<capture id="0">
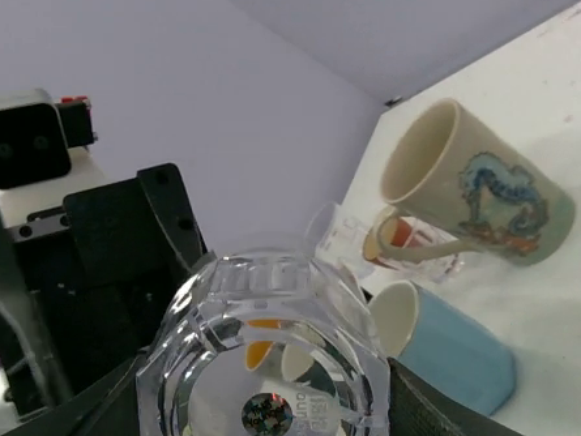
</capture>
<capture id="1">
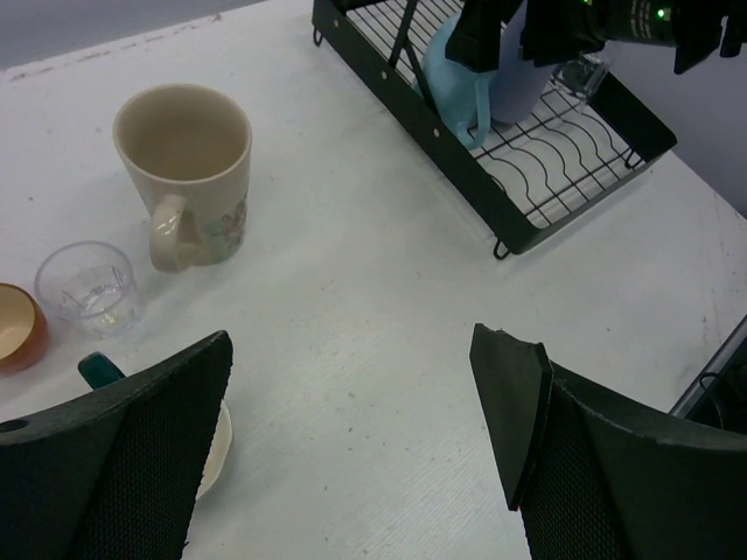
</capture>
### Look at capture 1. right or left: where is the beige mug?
Left.

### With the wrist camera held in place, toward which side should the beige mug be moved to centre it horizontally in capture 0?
Left.

